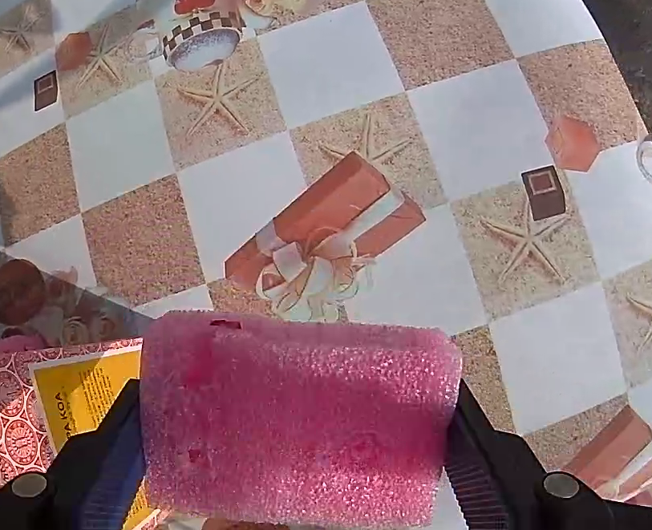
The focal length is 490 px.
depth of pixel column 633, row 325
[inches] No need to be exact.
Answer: 9 inches
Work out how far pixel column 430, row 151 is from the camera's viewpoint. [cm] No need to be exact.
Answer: 25 centimeters
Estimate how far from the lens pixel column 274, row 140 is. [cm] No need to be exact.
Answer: 26 centimeters
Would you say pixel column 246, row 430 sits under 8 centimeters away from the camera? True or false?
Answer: false
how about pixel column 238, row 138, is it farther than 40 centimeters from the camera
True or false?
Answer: false
